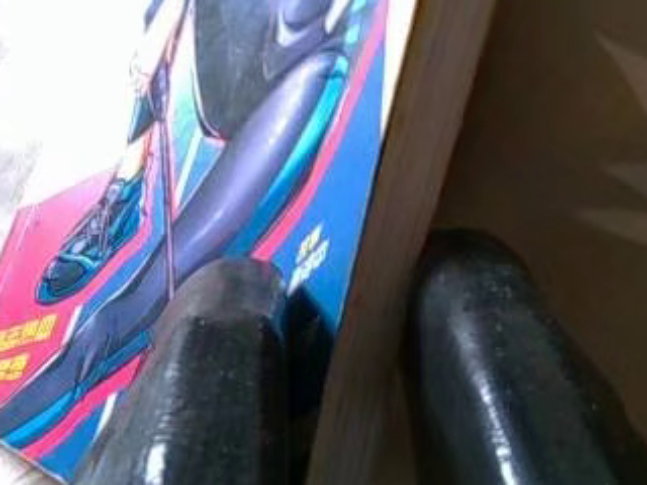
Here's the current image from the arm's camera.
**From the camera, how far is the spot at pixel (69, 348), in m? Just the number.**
0.184

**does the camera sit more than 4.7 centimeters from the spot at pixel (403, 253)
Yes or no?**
Yes.

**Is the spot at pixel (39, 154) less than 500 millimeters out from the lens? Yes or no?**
Yes.

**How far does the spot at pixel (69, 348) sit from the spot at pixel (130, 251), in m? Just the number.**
0.028

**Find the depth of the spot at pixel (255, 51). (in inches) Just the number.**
5.9

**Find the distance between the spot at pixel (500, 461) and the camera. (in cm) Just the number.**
6.0

